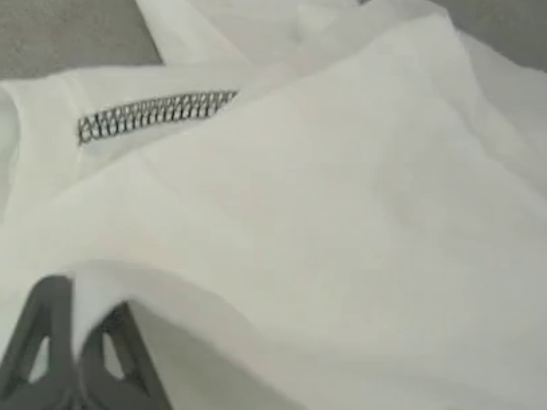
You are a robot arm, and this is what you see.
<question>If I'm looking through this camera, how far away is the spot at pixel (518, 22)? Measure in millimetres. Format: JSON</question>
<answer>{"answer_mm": 344}</answer>
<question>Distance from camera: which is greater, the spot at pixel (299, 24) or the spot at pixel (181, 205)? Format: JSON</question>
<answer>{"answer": "spot at pixel (299, 24)"}</answer>
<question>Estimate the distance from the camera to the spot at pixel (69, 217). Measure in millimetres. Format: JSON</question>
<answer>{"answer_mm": 158}</answer>
